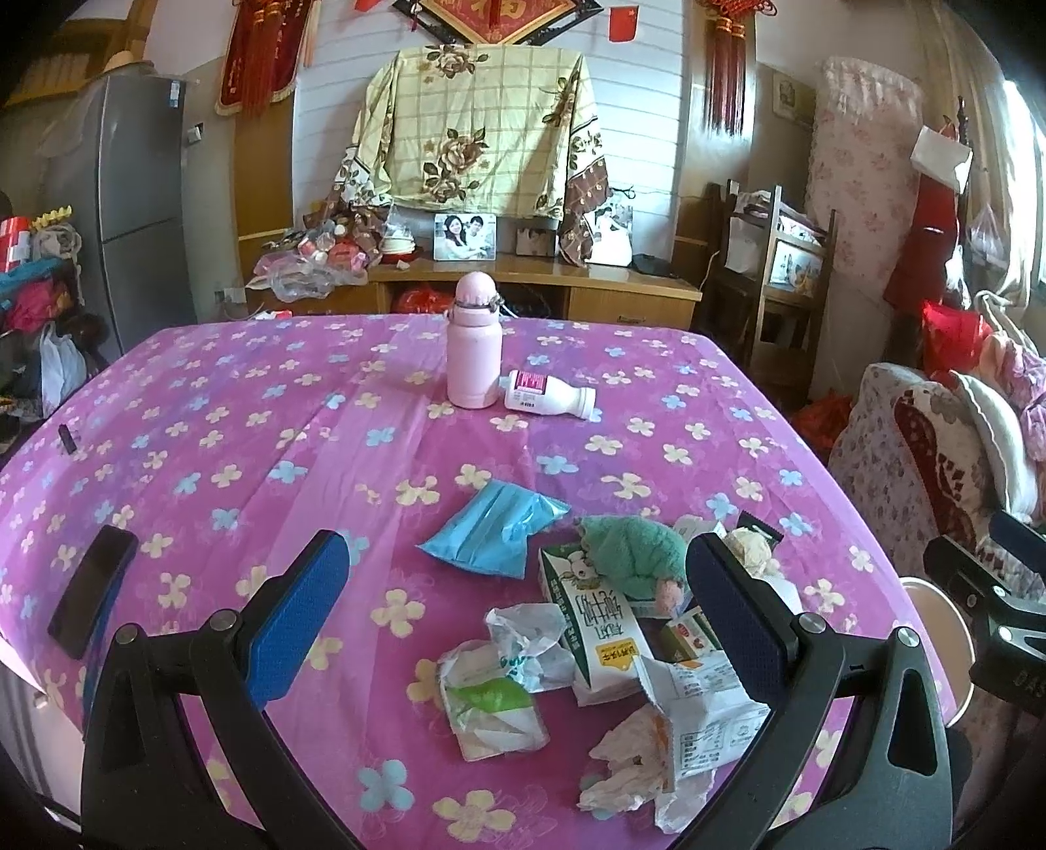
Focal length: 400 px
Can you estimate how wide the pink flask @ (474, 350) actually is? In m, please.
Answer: about 0.067 metres
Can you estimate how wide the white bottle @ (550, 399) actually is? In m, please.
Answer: about 0.050 metres
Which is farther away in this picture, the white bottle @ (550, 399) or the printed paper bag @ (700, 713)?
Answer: the white bottle
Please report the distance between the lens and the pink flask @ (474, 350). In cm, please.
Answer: about 47.0 centimetres
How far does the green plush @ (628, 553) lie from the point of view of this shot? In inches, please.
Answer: about 9.7 inches
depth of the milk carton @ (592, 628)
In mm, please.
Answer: about 229 millimetres
